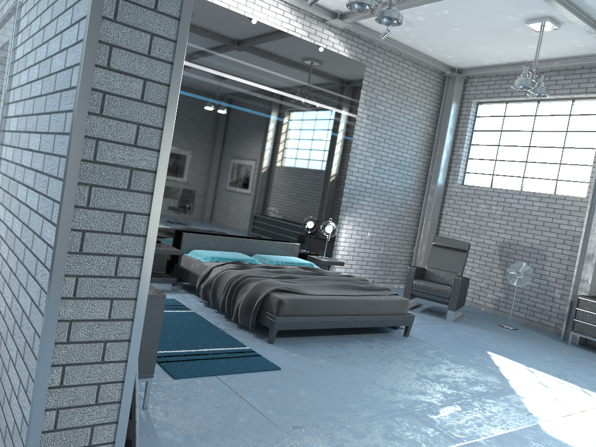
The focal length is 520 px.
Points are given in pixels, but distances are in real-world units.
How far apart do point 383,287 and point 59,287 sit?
4.72 metres

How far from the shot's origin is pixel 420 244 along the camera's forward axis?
9350mm

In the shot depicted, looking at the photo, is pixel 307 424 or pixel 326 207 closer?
pixel 307 424

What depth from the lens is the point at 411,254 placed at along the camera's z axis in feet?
31.0

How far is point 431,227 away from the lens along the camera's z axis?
9.16 m

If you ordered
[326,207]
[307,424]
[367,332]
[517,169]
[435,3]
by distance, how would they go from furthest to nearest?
1. [517,169]
2. [326,207]
3. [435,3]
4. [367,332]
5. [307,424]

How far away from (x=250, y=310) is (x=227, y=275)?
0.67 m

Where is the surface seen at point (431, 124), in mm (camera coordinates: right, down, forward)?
(2390, -1776, 9235)

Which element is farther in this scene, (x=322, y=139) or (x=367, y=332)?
(x=322, y=139)

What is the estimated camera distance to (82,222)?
62.9 inches

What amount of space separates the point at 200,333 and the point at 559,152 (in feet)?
20.6

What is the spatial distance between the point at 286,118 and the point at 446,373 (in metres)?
4.07

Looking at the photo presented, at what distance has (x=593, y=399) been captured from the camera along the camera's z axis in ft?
15.3

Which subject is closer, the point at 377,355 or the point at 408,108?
the point at 377,355

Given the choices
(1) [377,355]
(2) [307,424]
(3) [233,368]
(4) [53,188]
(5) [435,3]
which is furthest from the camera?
(5) [435,3]

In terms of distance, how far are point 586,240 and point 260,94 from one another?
192 inches

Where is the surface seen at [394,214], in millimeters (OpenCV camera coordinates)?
(1692, -158, 9013)

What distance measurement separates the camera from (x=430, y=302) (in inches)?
328

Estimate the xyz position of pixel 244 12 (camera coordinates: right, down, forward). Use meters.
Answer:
(-0.70, -2.76, 6.74)

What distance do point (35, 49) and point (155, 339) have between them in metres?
1.63

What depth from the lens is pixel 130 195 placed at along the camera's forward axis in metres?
1.67

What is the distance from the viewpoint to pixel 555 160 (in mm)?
7971

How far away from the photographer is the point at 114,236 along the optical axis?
5.45 feet
